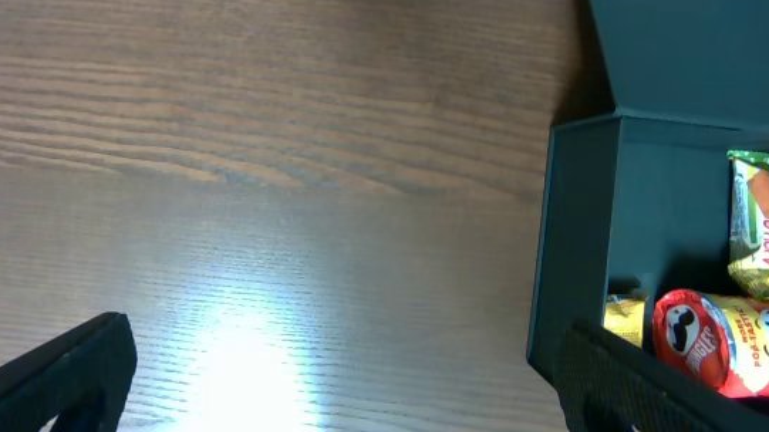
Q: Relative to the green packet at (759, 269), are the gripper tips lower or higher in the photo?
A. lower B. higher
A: A. lower
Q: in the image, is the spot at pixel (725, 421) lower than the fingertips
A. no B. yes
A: B. yes
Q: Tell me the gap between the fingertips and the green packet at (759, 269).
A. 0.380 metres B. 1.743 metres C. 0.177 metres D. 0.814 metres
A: A. 0.380 metres
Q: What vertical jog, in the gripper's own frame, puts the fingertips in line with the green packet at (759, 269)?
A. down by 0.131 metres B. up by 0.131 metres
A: A. down by 0.131 metres
